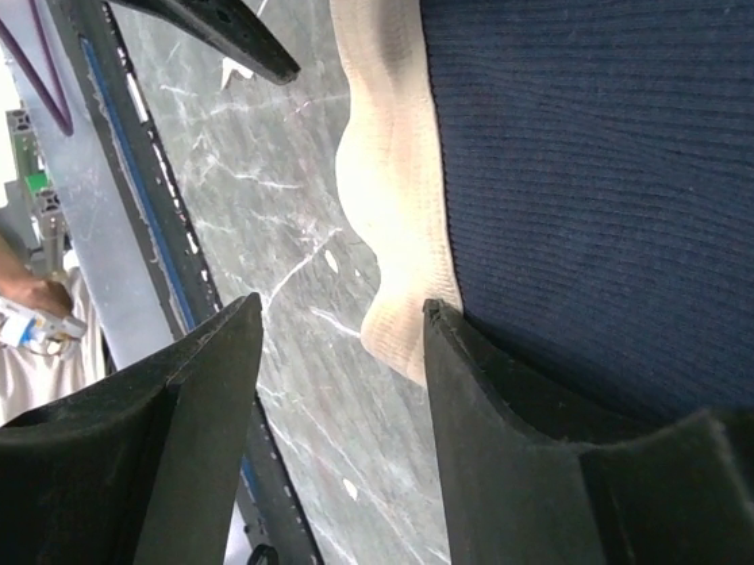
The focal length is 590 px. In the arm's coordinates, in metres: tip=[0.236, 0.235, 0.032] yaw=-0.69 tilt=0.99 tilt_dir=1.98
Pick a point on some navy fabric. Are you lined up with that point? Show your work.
Navy fabric: pixel (676, 58)
Where the gripper would land if it went straight down: (385, 293)
Error right in the picture: about 0.060 m
Error up in the picture: about 0.069 m
Picture right, in the arm's axes = (cos(yaw), sin(yaw)) = (cos(-0.69), sin(-0.69)) = (0.771, -0.637)
Picture up, in the arm's axes = (-sin(yaw), cos(yaw)) = (0.637, 0.771)
Move = error right * picture right + error up * picture up = 0.060 * (0.771, -0.637) + 0.069 * (0.637, 0.771) = (0.090, 0.015) m
New position = tip + move = (0.236, 0.235) + (0.090, 0.015) = (0.326, 0.250) m
Length of the move = sqrt(0.090^2 + 0.015^2) = 0.091 m
Lined up (within 0.02 m)? 0.091 >= 0.02, so no
